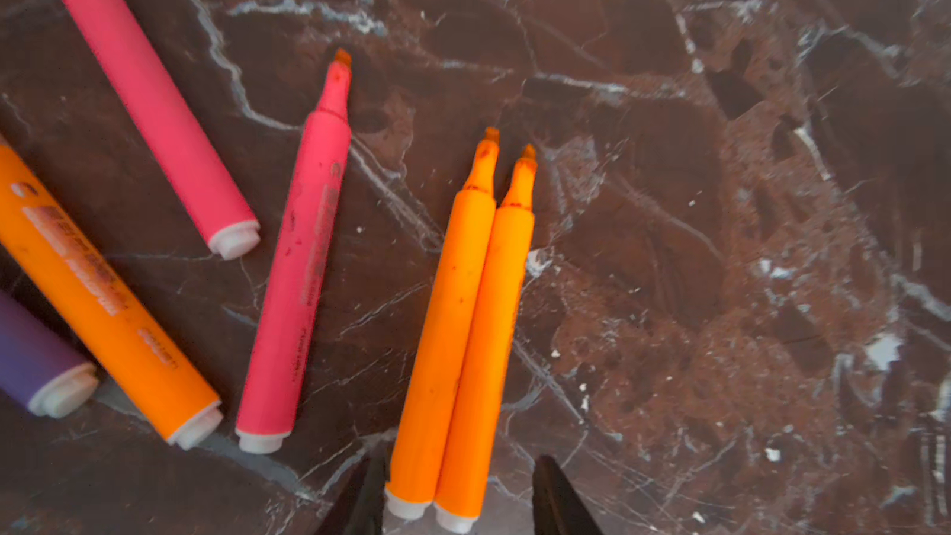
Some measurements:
- Fingers open to 30 millimetres. Is the orange pen at (x=462, y=482) narrow enough for them?
A. No
B. Yes
- B
- Could you check if the cap at (x=67, y=391) is to the left or right of the orange pen at (x=462, y=482) in this image?
A. right
B. left
- B
- With the pink pen at (x=170, y=129) as the goal, is the required motion of the orange pen at (x=462, y=482) to the left or to the right in the image?
A. left
B. right
- A
